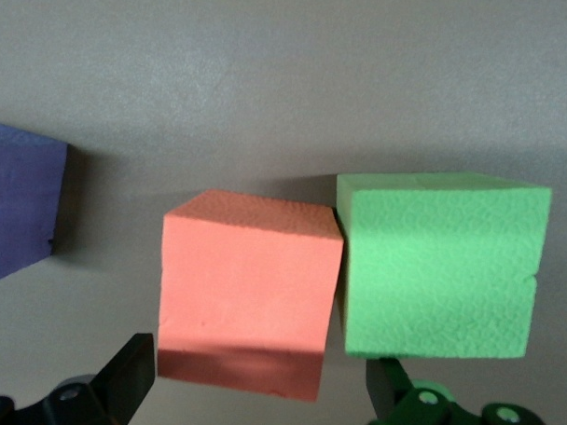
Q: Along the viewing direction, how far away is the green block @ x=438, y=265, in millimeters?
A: 112 millimeters
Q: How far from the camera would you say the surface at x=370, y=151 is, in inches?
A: 6.6 inches
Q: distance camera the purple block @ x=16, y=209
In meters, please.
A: 0.153 meters
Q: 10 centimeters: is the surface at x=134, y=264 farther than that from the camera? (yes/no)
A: yes
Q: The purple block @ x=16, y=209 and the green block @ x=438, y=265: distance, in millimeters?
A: 169 millimeters
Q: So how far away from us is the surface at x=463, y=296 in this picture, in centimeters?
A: 11.4 centimeters
